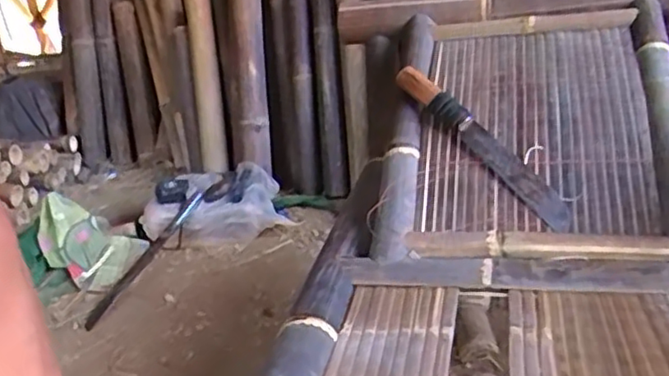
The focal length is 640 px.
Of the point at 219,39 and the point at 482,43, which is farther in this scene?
the point at 219,39

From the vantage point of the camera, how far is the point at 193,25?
1893 millimetres

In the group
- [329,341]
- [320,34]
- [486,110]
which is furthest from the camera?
[320,34]

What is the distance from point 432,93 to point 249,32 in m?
0.97

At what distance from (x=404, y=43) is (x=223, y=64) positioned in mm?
929

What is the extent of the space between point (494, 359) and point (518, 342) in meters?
0.49

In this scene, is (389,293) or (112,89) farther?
(112,89)

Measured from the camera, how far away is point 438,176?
0.91 m

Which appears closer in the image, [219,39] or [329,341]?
[329,341]

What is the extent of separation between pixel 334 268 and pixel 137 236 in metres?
0.95

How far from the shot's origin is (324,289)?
2.571ft

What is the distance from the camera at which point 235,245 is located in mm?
1624

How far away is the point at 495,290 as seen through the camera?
30.83 inches

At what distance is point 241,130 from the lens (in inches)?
73.35

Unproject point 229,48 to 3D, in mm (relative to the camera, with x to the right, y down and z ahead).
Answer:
(-302, -402, 1837)

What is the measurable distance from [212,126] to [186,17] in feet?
1.12

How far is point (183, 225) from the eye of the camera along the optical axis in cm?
160.2

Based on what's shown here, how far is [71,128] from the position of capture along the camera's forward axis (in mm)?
2287

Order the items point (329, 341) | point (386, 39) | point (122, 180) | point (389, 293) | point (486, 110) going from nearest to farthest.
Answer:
point (329, 341), point (389, 293), point (486, 110), point (386, 39), point (122, 180)

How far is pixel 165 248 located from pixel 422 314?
1.00 m

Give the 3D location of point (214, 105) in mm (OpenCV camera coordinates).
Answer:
(-358, -246, 1894)

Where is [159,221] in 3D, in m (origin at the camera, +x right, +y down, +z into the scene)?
(-0.442, 0.084, 1.606)

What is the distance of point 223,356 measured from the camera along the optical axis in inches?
48.09
